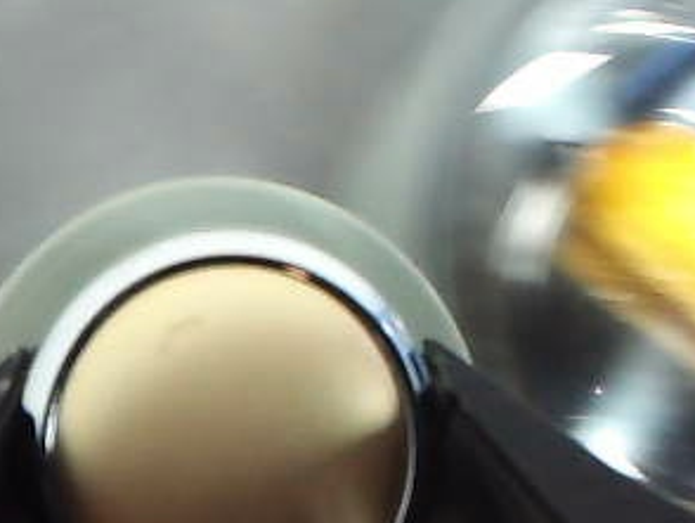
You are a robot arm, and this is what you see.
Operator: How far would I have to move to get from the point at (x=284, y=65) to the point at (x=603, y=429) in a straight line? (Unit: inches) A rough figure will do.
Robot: ~6 in.
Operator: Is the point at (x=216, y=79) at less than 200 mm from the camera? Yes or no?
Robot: No.
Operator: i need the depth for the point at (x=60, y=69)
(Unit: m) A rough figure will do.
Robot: ~0.38 m.
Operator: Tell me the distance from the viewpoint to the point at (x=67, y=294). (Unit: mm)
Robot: ~119 mm.
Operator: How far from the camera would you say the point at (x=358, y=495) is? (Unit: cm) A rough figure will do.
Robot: ~11 cm.
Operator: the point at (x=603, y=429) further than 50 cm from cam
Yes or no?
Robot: No.
